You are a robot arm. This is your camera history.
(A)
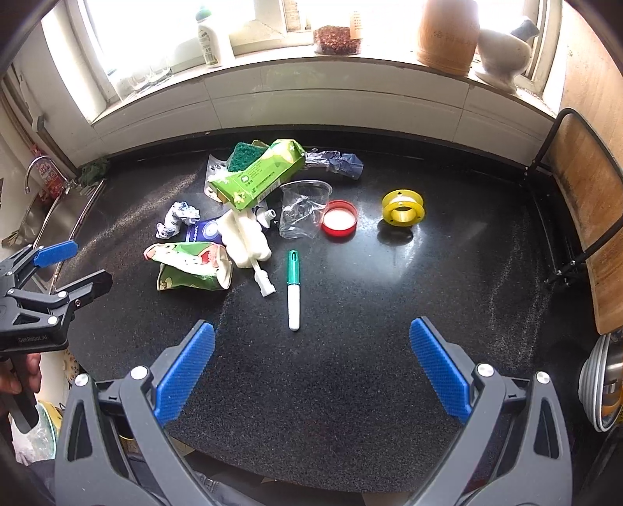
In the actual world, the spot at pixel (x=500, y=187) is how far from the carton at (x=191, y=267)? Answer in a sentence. The Euclidean distance from the spot at pixel (x=500, y=187) to the carton at (x=191, y=267) measures 52.8 centimeters.
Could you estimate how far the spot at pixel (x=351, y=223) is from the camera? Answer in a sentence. The distance between the lens and the spot at pixel (x=351, y=223) is 31.4 centimeters.
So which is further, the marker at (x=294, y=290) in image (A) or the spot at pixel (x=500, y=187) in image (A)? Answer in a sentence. Between the marker at (x=294, y=290) in image (A) and the spot at pixel (x=500, y=187) in image (A), the one lying at greater depth is the spot at pixel (x=500, y=187) in image (A).
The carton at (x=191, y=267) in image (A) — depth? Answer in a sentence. The distance from the camera to the carton at (x=191, y=267) in image (A) comes out to 26.6 centimeters.
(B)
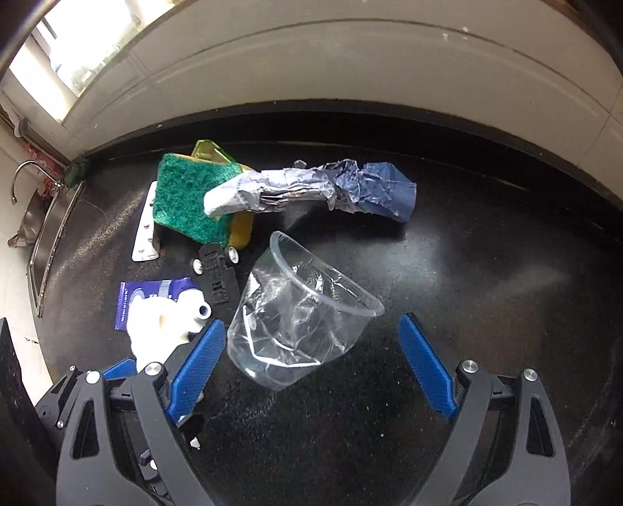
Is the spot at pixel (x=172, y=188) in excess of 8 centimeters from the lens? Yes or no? yes
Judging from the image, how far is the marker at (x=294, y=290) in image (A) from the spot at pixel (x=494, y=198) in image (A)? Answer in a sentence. The distance from the marker at (x=294, y=290) in image (A) to the spot at pixel (x=494, y=198) in image (A) is 37.6 centimeters.
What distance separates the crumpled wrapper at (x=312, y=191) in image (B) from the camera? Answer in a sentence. The depth of the crumpled wrapper at (x=312, y=191) in image (B) is 13.9 centimeters.
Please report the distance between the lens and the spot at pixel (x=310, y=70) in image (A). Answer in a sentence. From the lens, the spot at pixel (x=310, y=70) in image (A) is about 28.4 centimeters away.
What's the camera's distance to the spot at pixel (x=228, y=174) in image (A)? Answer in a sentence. Relative to the camera, the spot at pixel (x=228, y=174) in image (A) sits at a depth of 27.1 centimeters.
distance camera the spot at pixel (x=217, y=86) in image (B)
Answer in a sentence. The picture puts the spot at pixel (x=217, y=86) in image (B) at a depth of 17.5 centimeters.
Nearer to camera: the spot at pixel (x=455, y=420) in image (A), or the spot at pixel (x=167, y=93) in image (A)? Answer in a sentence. Between the spot at pixel (x=167, y=93) in image (A) and the spot at pixel (x=455, y=420) in image (A), the nearer to the camera turns out to be the spot at pixel (x=455, y=420) in image (A).
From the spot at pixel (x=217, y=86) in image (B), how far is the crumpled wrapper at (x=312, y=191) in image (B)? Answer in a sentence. The real-world distance between the spot at pixel (x=217, y=86) in image (B) and the crumpled wrapper at (x=312, y=191) in image (B) is approximately 16.1 centimeters.
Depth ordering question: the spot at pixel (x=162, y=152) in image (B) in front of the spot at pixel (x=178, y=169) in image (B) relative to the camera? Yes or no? no
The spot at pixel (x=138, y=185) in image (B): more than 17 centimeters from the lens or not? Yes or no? yes
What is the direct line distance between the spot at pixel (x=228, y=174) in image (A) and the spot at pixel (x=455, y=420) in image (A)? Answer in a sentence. The spot at pixel (x=228, y=174) in image (A) and the spot at pixel (x=455, y=420) in image (A) sit about 40.6 centimeters from each other.
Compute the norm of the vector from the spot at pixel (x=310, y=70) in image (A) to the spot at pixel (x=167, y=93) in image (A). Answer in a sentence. The distance separating the spot at pixel (x=310, y=70) in image (A) and the spot at pixel (x=167, y=93) in image (A) is roughly 29.0 centimeters.
